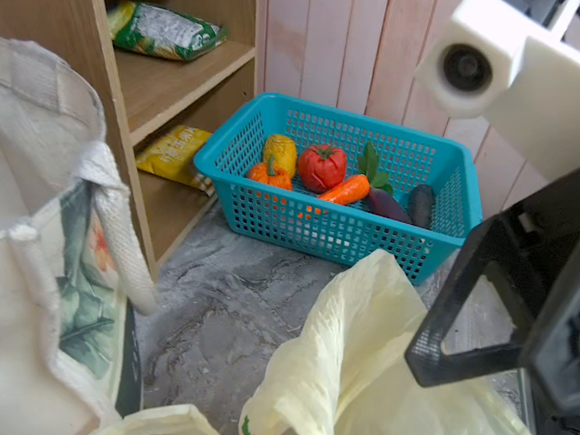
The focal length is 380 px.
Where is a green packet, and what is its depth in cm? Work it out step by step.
Pixel: (150, 30)
Edge pixels: (158, 57), (170, 10)
Apparent size = √((170 - 158)² + (57 - 10)²) = 49 px
Real size ≈ 5.7 cm
Depth = focal length × real size / apparent size = 380 × 5.7 / 49 = 44.2 cm
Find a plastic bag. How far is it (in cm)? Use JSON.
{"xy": [165, 158], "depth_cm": 54.6}
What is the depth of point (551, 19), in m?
0.14
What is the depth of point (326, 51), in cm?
61.2
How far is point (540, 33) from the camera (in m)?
0.13
